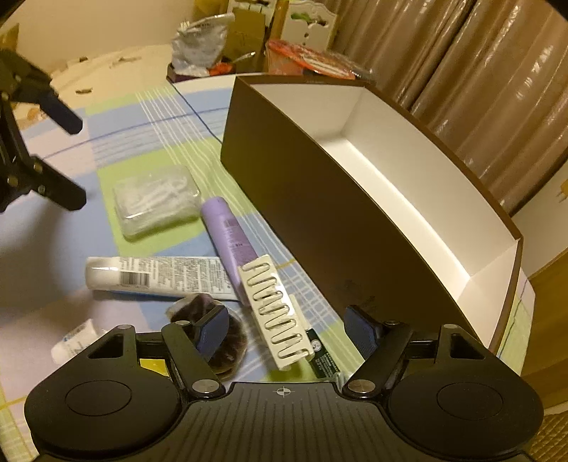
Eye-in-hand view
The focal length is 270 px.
the white comb-like strip width (real) (m) = 0.029
